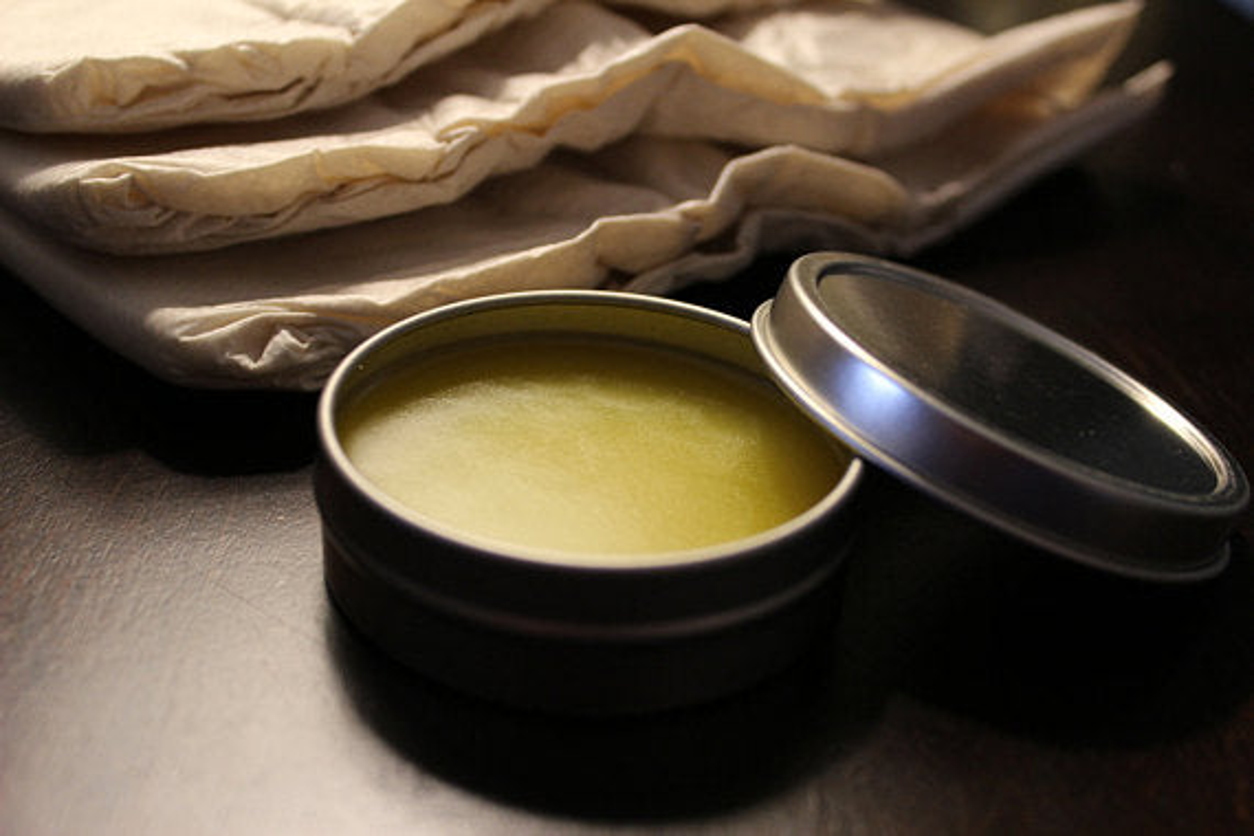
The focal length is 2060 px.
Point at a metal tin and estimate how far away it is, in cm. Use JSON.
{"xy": [553, 599], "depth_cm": 23.0}
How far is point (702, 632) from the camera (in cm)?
23.5
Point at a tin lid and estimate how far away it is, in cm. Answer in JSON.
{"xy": [999, 416], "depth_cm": 26.8}
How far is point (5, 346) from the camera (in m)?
0.306
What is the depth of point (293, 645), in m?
0.249
